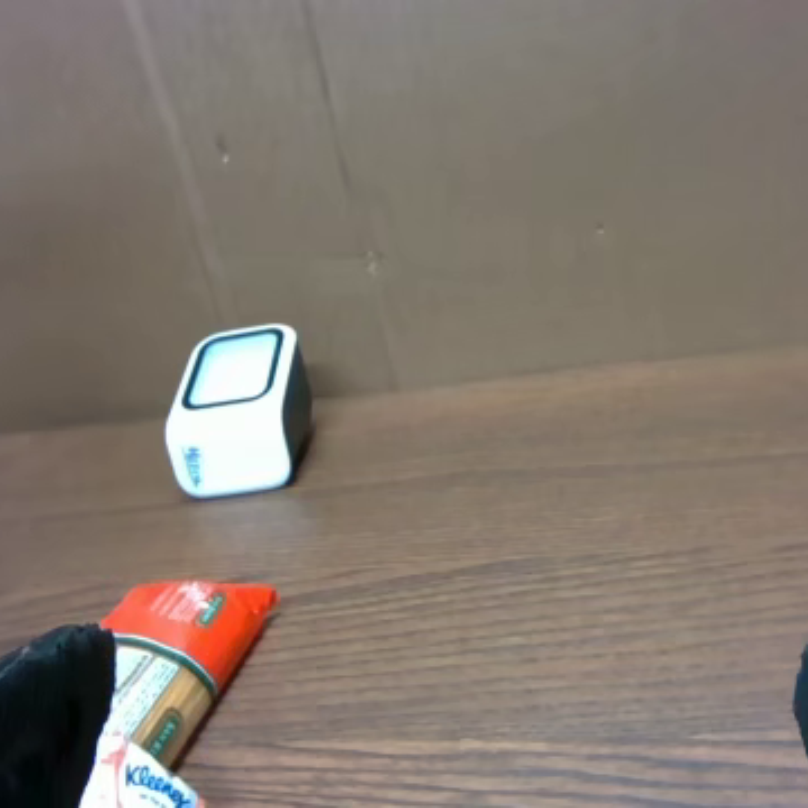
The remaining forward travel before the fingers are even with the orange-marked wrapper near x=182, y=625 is 21 centimetres.
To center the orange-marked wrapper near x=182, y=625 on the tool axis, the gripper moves 13 centimetres left and 18 centimetres down.
